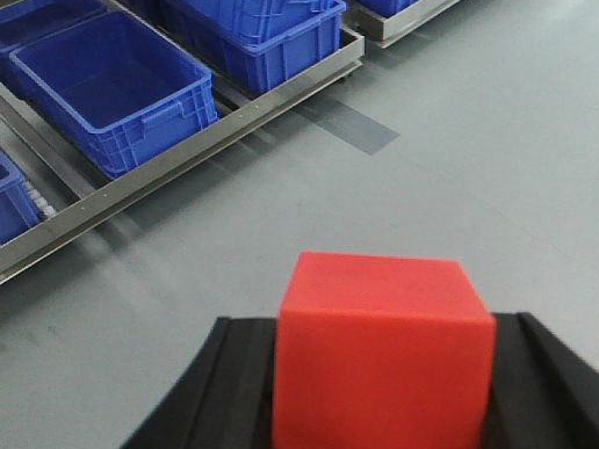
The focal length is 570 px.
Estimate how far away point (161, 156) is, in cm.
143.3
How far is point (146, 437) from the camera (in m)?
0.088
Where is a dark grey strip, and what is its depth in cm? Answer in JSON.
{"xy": [349, 124], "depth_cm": 181.9}
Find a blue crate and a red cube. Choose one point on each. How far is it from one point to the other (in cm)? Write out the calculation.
Blue crate: pixel (124, 94), depth ≈ 159.8 cm
Red cube: pixel (385, 341), depth ≈ 9.7 cm
Gap across the image ≈ 74.7 cm
Depth gap = 159.8 − 9.7 = 150.1 cm
Straight-line distance = √(gap across the image² + depth gap²) = √(74.7² + 150.1²) = 167.7 cm
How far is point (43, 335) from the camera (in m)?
1.333
